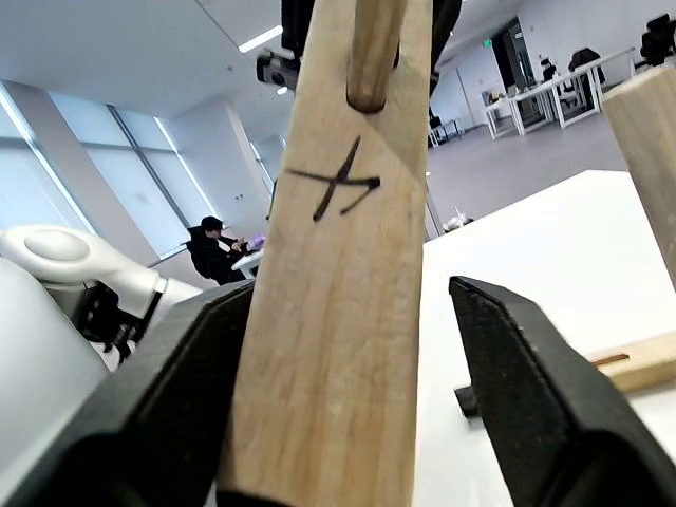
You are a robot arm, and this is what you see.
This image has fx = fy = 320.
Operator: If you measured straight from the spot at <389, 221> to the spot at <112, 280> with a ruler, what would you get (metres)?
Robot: 0.307 metres
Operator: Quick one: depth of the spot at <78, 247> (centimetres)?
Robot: 27.9 centimetres
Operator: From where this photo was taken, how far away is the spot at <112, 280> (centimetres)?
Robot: 29.0 centimetres
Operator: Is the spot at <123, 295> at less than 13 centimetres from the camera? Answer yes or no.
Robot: no
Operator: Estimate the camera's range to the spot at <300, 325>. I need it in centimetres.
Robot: 7.5 centimetres
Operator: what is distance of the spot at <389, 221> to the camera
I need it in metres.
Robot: 0.081 metres
